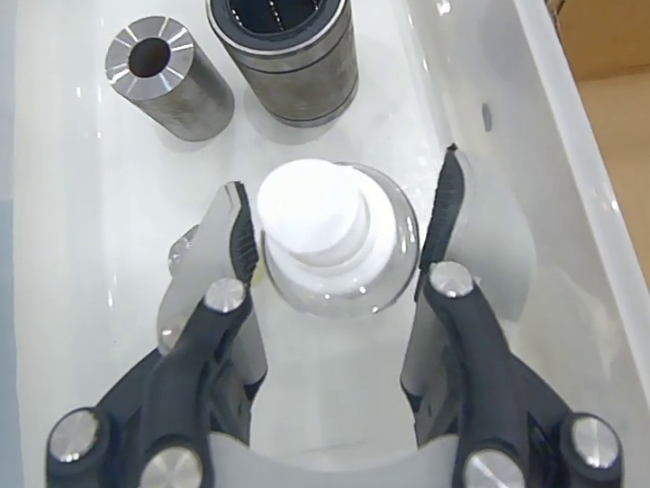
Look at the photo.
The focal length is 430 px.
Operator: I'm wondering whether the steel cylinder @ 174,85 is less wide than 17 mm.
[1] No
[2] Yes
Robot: 1
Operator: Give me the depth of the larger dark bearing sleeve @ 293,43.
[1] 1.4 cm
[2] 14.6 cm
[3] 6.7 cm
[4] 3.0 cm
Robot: 2
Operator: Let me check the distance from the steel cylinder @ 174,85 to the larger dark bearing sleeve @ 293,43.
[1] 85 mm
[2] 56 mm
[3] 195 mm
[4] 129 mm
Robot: 2
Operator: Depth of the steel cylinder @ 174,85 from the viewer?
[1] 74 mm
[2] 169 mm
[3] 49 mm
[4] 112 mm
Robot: 2
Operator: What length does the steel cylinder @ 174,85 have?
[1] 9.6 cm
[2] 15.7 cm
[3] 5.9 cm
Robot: 3
